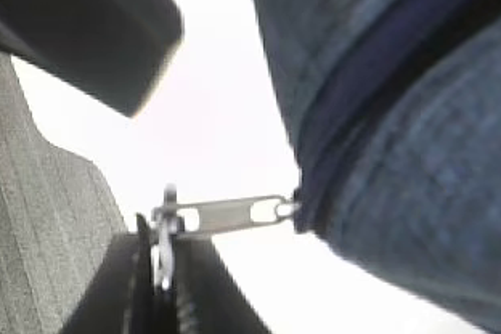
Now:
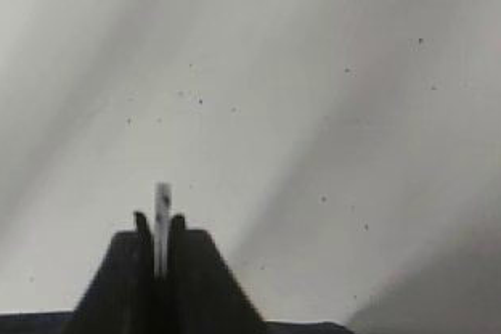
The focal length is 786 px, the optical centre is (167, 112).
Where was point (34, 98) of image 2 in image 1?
out of view
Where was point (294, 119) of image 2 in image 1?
out of view
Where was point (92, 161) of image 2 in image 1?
out of view
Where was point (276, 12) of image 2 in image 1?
out of view
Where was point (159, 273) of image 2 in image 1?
on the gripper
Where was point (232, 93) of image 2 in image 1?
out of view
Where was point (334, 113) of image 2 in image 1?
out of view
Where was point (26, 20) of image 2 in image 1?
out of view
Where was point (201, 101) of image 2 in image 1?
out of view
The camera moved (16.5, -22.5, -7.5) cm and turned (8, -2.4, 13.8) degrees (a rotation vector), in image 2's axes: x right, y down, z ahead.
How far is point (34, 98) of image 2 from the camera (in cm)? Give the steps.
In image 1: out of view, so can't triangulate
Depth by eye ~ 48.5 cm
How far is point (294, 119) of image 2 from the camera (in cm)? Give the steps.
In image 1: out of view, so can't triangulate
Depth by eye ~ 31.2 cm
